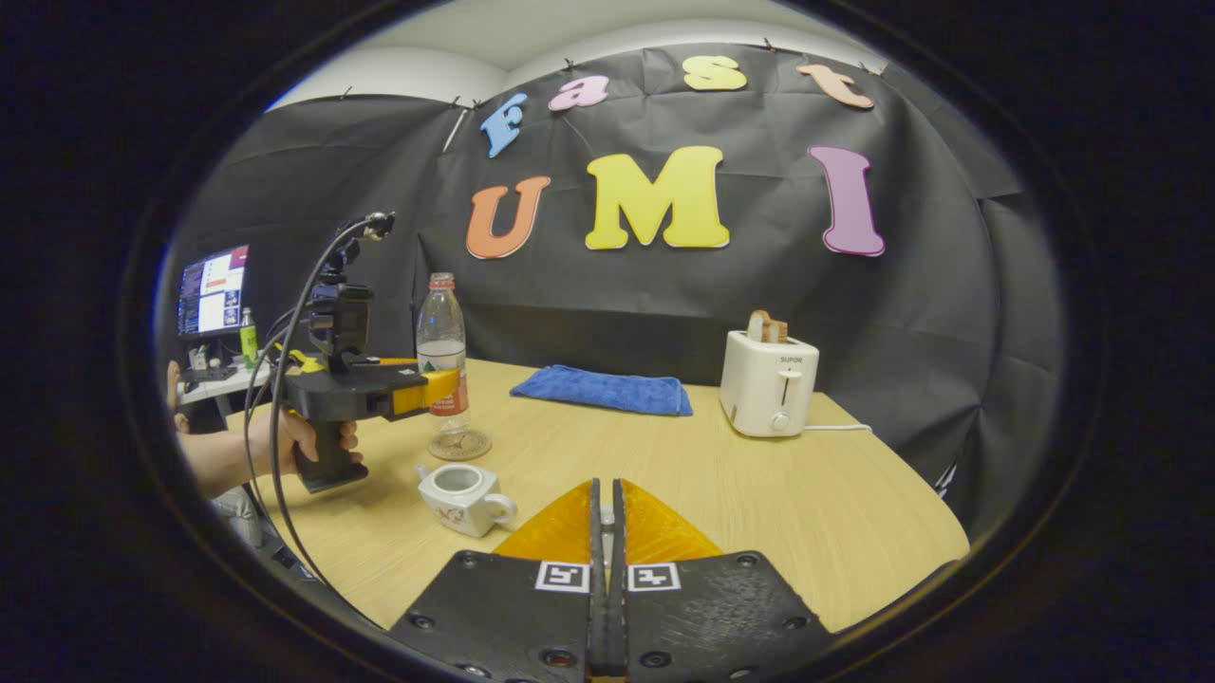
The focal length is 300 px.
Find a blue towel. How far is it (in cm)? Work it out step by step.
Position in the image: (643, 395)
Opposite edges: (526, 381), (688, 398)
Size in the image = √((688 − 526)² + (398 − 381)²) = 163 px
Physical size ≈ 34.5 cm
Depth = focal length × physical size ÷ size in the image = 300 × 34.5 ÷ 163 = 63.5 cm
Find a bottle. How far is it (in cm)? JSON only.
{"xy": [440, 321], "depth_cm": 30.8}
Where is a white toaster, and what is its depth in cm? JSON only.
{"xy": [770, 368], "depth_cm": 38.4}
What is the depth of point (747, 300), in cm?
57.5
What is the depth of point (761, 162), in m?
0.489
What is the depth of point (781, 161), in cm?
46.4
